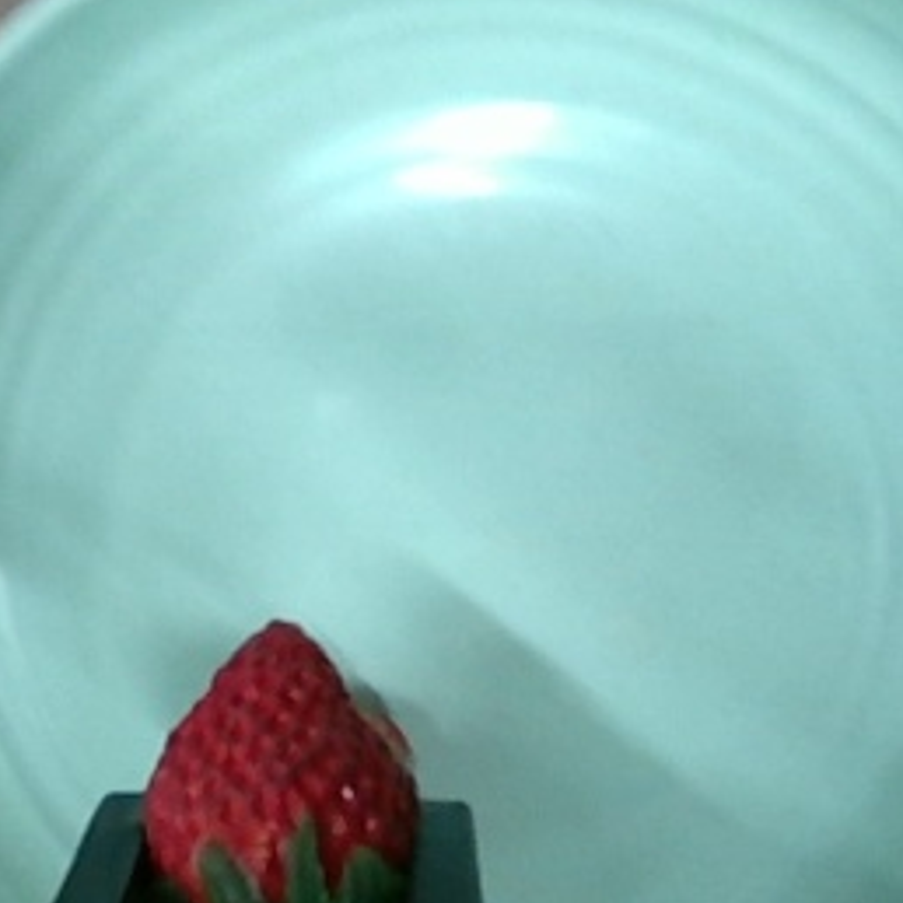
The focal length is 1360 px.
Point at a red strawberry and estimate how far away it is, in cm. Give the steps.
Location: (281, 799)
Opposite edges: (145, 808), (418, 808)
Span in pixels = 418 - 145 = 273 px
True span ~ 3.0 cm
Distance from the camera = focal length * true span / span in pixels = 1360 * 3.0 / 273 = 14.9 cm
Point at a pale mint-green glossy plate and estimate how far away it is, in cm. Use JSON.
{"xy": [533, 267], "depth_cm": 19.5}
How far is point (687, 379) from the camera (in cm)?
19.5
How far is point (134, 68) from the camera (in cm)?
18.8
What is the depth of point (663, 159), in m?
0.188
